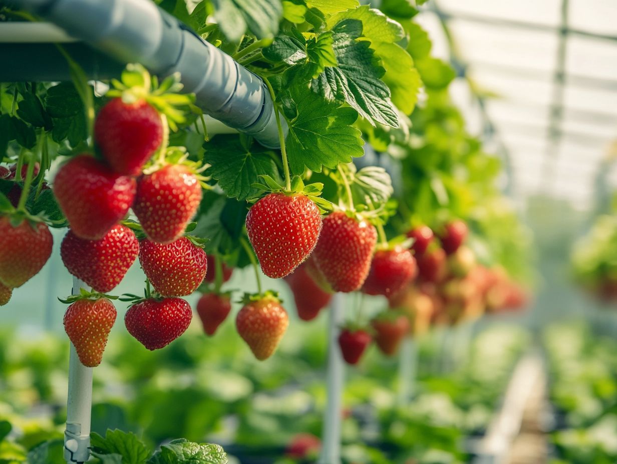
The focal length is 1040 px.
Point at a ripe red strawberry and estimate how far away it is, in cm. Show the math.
Pixel: (283, 232)
Edge pixels: (271, 276), (293, 194)
Apparent span = √((293 - 271)² + (276 - 194)²) = 85 px
True span ≈ 4.3 cm
Depth = focal length · true span / apparent span = 1040 · 4.3 / 85 = 52.6 cm
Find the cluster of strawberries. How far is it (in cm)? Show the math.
Pixel: (117, 241)
Edge pixels: (99, 362), (127, 103)
Apparent span = √((127 - 99)² + (362 - 103)²) = 261 px
True span ≈ 11.4 cm
Depth = focal length · true span / apparent span = 1040 · 11.4 / 261 = 45.4 cm
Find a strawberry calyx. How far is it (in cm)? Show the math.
Pixel: (154, 93)
Edge pixels: (112, 79), (200, 113)
Apparent span = √((200 - 112)² + (113 - 79)²) = 94 px
True span ≈ 3.8 cm
Depth = focal length · true span / apparent span = 1040 · 3.8 / 94 = 42.0 cm
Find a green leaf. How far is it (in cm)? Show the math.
Pixel: (356, 76)
Edge pixels: (335, 26), (379, 122)
Apparent span = √((379 - 335)² + (122 - 26)²) = 106 px
True span ≈ 5.3 cm
Depth = focal length · true span / apparent span = 1040 · 5.3 / 106 = 52.0 cm
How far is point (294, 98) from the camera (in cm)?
52.5
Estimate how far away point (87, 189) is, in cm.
41.9
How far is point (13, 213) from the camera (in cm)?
45.5
